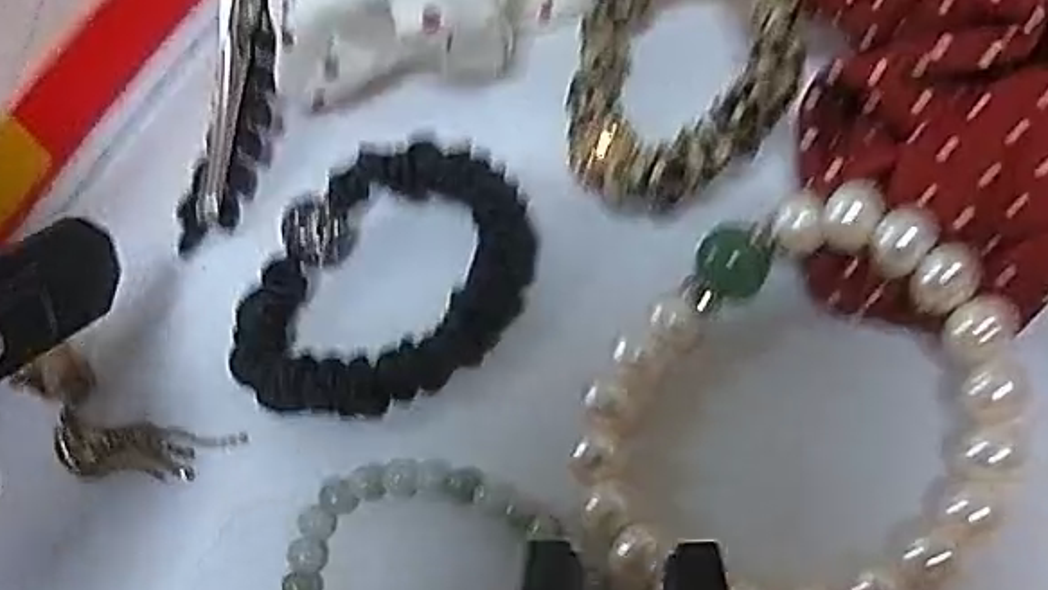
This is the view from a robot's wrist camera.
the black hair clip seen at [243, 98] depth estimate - 9.0 inches
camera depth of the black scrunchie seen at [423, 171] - 8.0 inches
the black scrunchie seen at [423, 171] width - 2.3 inches
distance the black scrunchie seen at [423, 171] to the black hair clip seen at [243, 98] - 2.2 inches
